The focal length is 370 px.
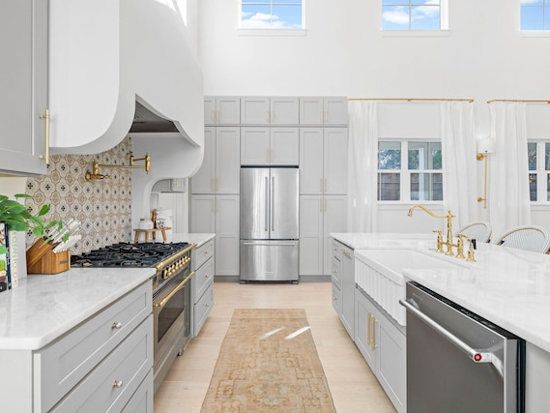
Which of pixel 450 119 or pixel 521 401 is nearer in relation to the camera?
pixel 521 401

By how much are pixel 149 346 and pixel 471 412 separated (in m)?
1.35

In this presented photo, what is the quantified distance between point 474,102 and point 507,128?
2.19 feet

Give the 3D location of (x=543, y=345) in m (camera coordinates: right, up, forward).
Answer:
(0.58, -0.30, 0.80)

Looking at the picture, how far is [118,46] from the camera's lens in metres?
1.45

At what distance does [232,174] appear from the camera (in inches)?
214

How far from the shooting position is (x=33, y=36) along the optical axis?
1344 mm

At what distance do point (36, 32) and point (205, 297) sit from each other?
248cm

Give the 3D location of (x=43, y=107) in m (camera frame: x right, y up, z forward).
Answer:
(-0.89, 0.38, 1.40)

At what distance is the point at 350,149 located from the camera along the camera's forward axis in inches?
228

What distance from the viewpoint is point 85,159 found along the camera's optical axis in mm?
2373

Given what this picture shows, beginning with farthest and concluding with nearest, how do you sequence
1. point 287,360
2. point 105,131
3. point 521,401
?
1. point 287,360
2. point 105,131
3. point 521,401

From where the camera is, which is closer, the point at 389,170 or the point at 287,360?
the point at 287,360

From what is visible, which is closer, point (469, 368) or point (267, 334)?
point (469, 368)

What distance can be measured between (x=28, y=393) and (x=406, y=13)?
23.2 feet

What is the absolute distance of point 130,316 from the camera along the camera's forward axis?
151 centimetres

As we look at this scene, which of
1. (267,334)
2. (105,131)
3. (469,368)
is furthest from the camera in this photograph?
(267,334)

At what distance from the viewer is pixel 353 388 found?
2356 millimetres

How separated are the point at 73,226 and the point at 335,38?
5.52 metres

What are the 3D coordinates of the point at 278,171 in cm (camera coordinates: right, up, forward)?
(5, 50, 531)

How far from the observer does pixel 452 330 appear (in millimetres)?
1167

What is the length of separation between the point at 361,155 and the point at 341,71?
145cm

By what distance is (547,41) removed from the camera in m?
6.10
